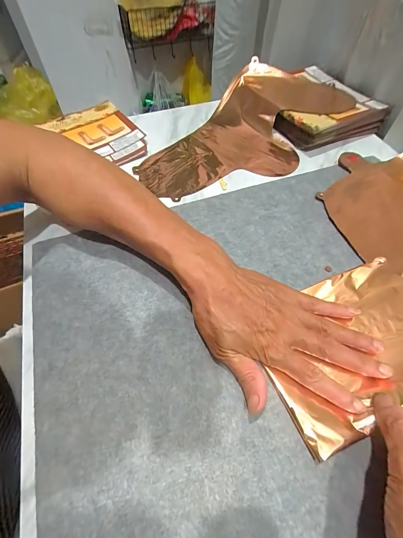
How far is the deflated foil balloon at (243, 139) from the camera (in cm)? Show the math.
Edges: (133, 171), (355, 100)
Real size ≈ 39.6 cm
Apparent size = √((355 − 133)² + (171 − 100)²) = 233 px
Focal length ≈ 270 px
Distance = focal length × real size / apparent size = 270 × 39.6 / 233 = 45.9 cm
